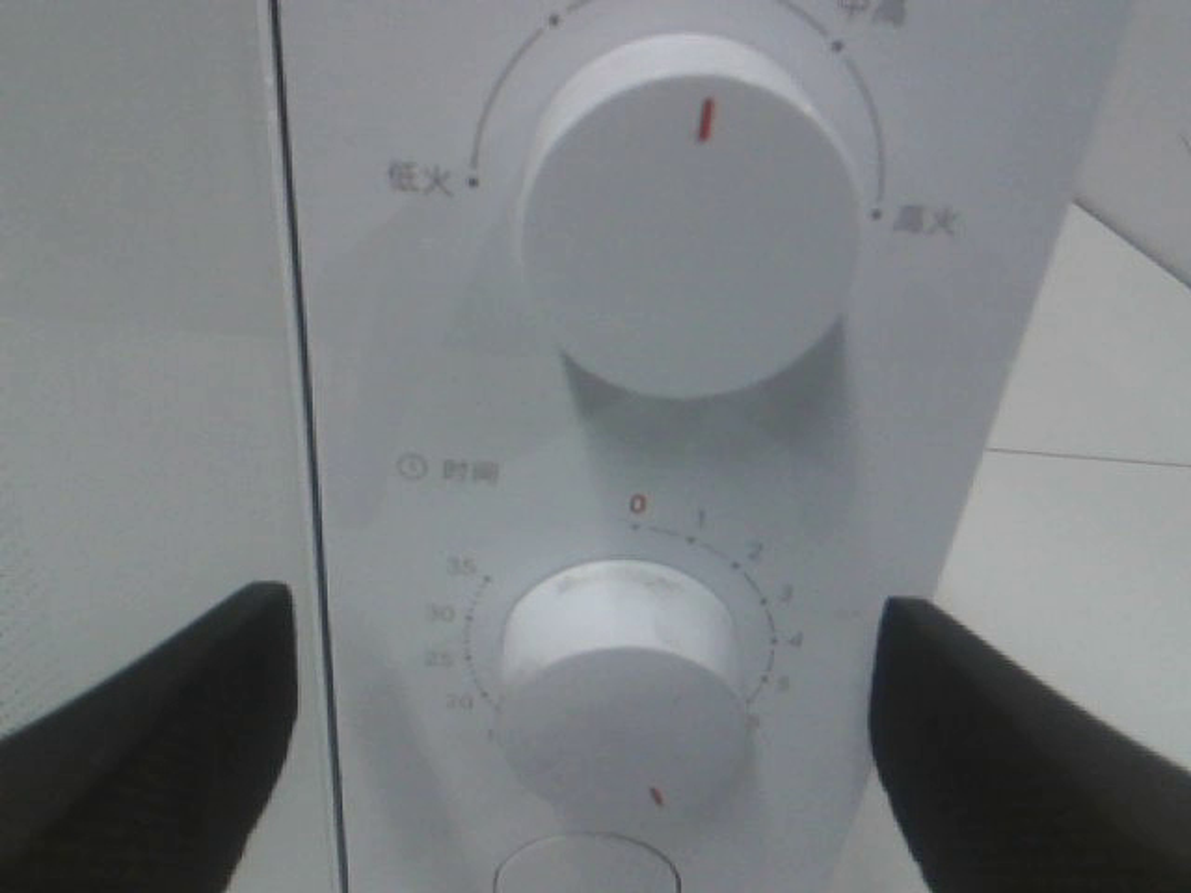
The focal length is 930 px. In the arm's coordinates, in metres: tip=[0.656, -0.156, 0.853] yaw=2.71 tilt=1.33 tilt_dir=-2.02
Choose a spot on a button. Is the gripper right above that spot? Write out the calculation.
Button: pixel (572, 864)
Going straight down, the gripper lands at: (590, 698)
Gap right in the image: about 0.004 m
Gap up in the image: about 0.012 m, after correcting for the viewing angle (in raw pixels, the point is below the landing spot)
Image right, in the arm's axes = (cos(yaw), sin(yaw)) = (cos(2.71), sin(2.71)) = (-0.908, 0.418)
Image up, in the arm's axes = (-sin(yaw), cos(yaw)) = (-0.418, -0.908)
Move = gap right * image right + gap up * image up = 0.004 * (-0.908, 0.418) + 0.012 * (-0.418, -0.908) = (-0.009, -0.009) m
Goal = tip + move = (0.656, -0.156) + (-0.009, -0.009) = (0.647, -0.165) m
Distance to move = sqrt((-0.009)^2 + (-0.009)^2) = 0.013 m
Lined up (within 0.02 m)? 0.013 < 0.02, so yes
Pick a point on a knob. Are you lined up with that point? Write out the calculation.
Knob: pixel (689, 205)
Going straight down, the gripper lands at: (590, 698)
Gap right in the image: about 0.003 m
Gap up in the image: about 0.009 m
Image right, in the arm's axes = (cos(yaw), sin(yaw)) = (cos(2.71), sin(2.71)) = (-0.908, 0.418)
Image up, in the arm's axes = (-sin(yaw), cos(yaw)) = (-0.418, -0.908)
Move = gap right * image right + gap up * image up = 0.003 * (-0.908, 0.418) + 0.009 * (-0.418, -0.908) = (-0.006, -0.007) m
Goal = tip + move = (0.656, -0.156) + (-0.006, -0.007) = (0.650, -0.163) m
Distance to move = sqrt((-0.006)^2 + (-0.007)^2) = 0.009 m
Lined up (within 0.02 m)? 0.009 < 0.02, so yes
